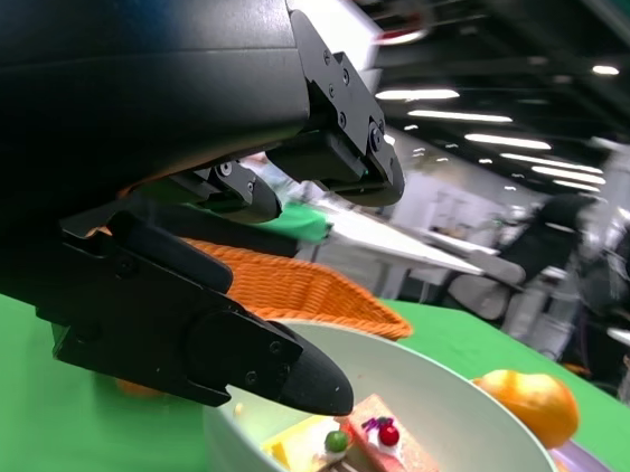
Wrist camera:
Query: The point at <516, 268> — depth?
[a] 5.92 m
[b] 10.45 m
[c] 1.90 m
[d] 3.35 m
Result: c
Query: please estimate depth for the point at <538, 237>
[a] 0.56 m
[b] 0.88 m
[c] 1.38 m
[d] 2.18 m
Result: d
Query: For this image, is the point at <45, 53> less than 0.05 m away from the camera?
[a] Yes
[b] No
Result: b
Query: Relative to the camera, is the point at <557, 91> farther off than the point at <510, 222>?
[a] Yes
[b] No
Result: a
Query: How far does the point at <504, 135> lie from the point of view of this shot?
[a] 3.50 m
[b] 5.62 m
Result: b
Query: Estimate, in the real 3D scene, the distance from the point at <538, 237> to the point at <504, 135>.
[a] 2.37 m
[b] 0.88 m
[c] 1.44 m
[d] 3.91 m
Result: d
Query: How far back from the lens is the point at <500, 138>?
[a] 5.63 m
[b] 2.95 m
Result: a
